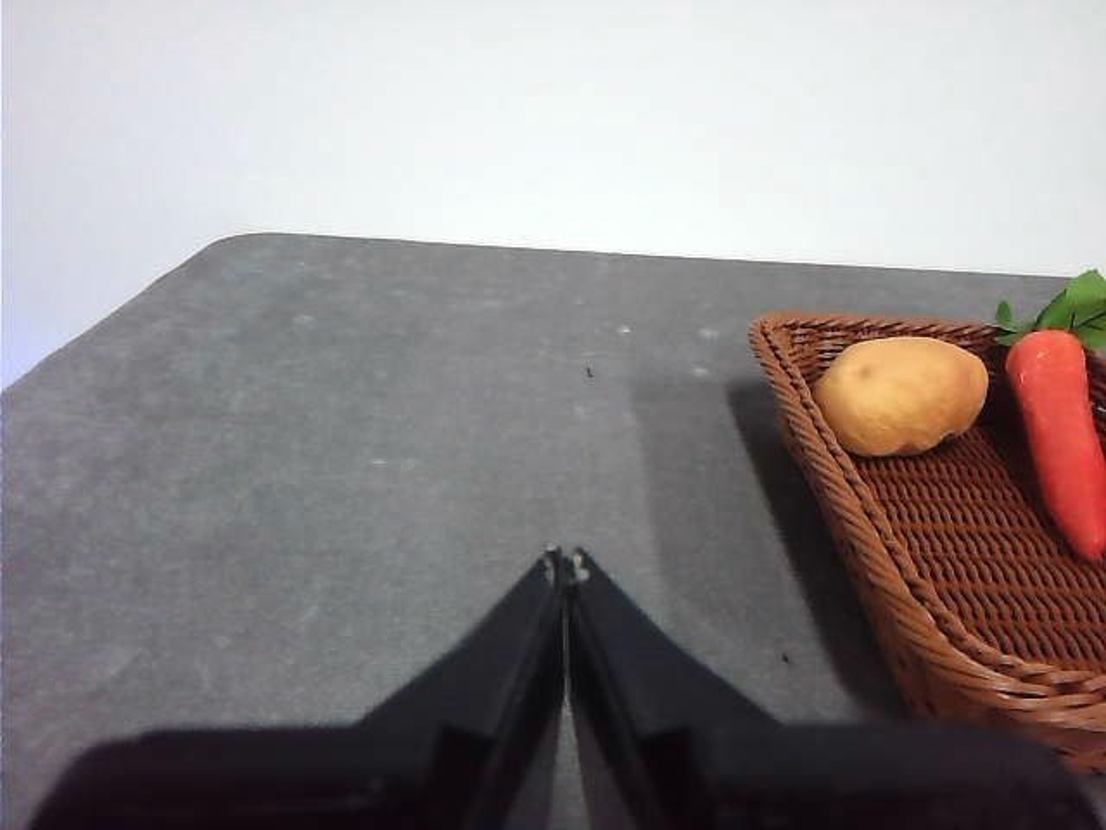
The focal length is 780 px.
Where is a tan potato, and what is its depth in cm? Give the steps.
Pixel: (892, 396)
Edge pixels: (901, 338), (901, 453)
Span in the image = 453 - 338 = 115 px
Actual span ≈ 6.3 cm
Depth = focal length × actual span / span in the image = 780 × 6.3 / 115 = 42.7 cm
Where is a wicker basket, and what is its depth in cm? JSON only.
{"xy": [985, 609], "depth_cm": 32.3}
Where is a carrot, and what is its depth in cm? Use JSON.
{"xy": [1046, 362], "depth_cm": 40.8}
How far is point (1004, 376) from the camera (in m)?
0.45
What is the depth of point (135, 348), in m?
0.52
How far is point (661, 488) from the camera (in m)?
0.41
